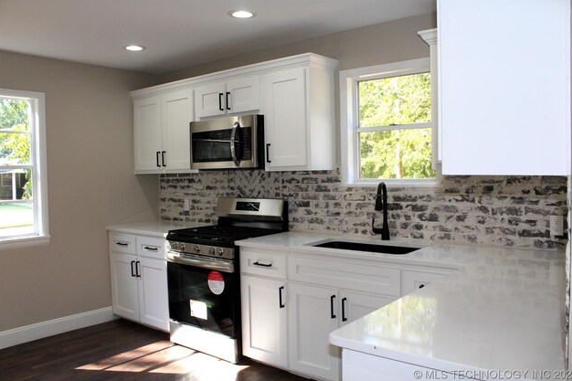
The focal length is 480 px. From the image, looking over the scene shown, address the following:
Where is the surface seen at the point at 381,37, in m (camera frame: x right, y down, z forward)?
(0.66, -1.06, 3.32)

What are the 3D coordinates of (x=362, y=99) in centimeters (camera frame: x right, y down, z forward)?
(56, -67, 352)

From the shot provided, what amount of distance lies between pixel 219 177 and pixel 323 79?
1.48m

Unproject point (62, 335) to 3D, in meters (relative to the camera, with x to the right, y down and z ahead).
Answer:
(-1.94, 1.26, 4.17)

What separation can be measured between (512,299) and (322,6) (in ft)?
6.75

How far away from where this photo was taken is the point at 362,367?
134 centimetres

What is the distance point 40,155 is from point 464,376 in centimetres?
398

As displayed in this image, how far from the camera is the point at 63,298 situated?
4281mm

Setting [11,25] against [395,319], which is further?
[11,25]

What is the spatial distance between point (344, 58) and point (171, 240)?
76.0 inches

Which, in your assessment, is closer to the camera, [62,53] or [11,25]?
[11,25]

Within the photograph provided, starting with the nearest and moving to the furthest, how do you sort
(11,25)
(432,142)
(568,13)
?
(568,13)
(432,142)
(11,25)

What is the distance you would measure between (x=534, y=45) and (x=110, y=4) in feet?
8.17

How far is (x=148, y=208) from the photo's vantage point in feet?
16.2

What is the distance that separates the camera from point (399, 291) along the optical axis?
261 centimetres

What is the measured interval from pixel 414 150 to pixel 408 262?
3.31ft

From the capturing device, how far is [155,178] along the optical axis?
5040 mm

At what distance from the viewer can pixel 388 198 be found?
3.34m

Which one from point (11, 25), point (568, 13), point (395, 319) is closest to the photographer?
point (568, 13)

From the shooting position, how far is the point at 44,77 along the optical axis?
416 centimetres

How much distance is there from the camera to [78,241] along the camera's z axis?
4390mm

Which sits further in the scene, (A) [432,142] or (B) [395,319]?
(A) [432,142]

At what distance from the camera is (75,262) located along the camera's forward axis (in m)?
4.37
